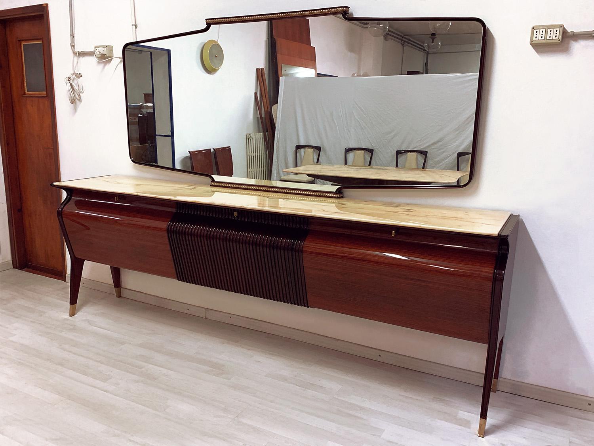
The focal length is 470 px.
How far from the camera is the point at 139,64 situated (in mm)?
2980

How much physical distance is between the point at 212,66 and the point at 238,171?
0.61 meters

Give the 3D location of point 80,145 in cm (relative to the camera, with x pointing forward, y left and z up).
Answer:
(342, 156, 56)

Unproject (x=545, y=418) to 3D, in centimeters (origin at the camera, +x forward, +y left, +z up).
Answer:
(213, -112, -88)

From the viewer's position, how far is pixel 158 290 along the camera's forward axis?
10.9ft

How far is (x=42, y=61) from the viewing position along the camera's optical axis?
140 inches

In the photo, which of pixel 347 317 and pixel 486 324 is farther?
pixel 347 317

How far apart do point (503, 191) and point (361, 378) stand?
1157mm

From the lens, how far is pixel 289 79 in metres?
2.48

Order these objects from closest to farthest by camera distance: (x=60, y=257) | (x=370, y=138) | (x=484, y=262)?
(x=484, y=262)
(x=370, y=138)
(x=60, y=257)

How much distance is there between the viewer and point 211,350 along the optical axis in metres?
2.72

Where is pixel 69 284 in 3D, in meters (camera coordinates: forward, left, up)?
(3.53, 1.69, -0.46)

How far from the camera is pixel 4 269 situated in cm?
405

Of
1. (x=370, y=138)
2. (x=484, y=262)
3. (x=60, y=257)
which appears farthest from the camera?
(x=60, y=257)

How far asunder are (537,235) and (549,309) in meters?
0.35

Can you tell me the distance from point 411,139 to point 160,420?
5.61 ft

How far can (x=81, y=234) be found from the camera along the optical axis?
296 centimetres

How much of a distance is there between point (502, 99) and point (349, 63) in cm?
73

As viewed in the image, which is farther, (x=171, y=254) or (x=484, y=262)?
(x=171, y=254)

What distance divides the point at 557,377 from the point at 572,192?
0.87 m

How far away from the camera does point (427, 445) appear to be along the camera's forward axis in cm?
196

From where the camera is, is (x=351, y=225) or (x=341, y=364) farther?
(x=341, y=364)

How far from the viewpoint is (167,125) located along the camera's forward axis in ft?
9.62
